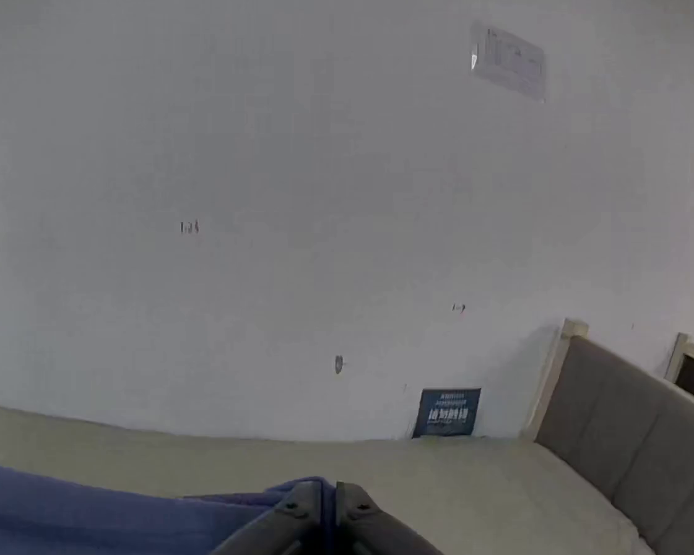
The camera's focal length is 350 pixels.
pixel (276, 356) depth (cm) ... 74.2
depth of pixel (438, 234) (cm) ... 75.9
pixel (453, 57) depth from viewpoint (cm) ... 69.4
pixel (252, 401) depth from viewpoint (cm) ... 74.7
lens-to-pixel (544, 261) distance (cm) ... 81.8
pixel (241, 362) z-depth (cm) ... 72.9
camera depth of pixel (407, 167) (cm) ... 72.1
